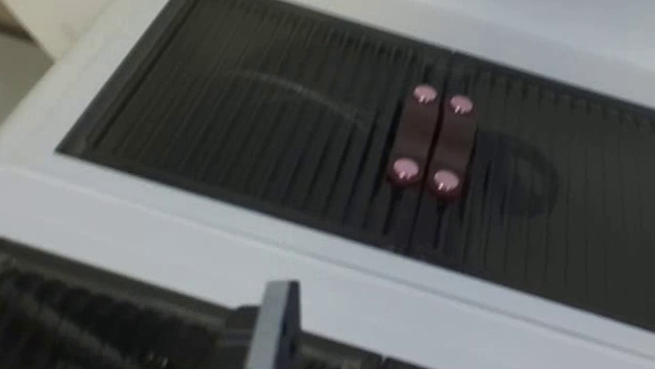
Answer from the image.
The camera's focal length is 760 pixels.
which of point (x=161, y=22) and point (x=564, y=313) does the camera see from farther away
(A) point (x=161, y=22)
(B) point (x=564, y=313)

(A) point (x=161, y=22)

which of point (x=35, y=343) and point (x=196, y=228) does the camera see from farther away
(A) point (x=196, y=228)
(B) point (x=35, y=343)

(A) point (x=196, y=228)

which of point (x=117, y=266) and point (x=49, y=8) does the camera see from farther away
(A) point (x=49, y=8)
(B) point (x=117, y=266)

(A) point (x=49, y=8)

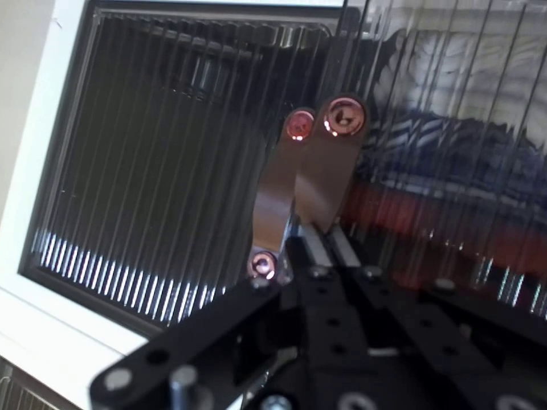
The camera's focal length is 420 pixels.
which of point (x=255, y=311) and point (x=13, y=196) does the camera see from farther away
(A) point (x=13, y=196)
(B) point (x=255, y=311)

(A) point (x=13, y=196)

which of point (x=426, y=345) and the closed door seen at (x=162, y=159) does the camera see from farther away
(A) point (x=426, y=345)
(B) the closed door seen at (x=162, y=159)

(B) the closed door seen at (x=162, y=159)

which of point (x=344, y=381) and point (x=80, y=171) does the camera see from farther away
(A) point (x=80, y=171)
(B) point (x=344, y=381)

(A) point (x=80, y=171)

